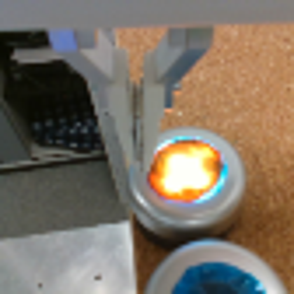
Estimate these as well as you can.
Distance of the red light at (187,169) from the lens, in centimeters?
The camera is 20.4 centimeters from the red light at (187,169).
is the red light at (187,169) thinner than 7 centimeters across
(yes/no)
Yes
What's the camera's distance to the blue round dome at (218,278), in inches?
I'd estimate 6.5 inches.
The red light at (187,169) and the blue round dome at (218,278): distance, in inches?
2.4 inches or so.
